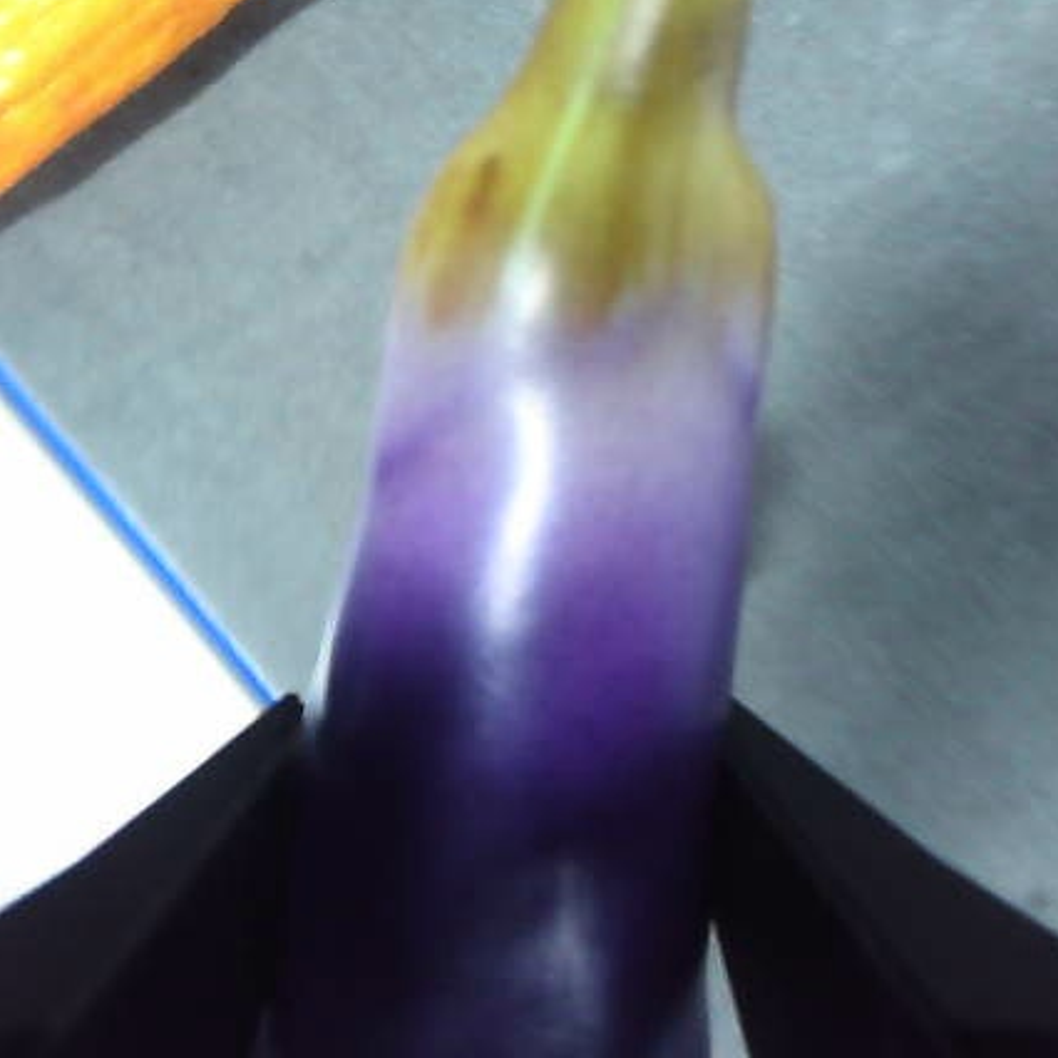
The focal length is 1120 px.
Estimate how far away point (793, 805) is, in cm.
9.2
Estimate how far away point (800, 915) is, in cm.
8.4
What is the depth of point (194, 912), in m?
0.085
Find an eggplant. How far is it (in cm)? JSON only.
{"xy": [550, 614], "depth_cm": 8.9}
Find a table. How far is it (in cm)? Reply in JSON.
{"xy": [997, 363], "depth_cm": 29.6}
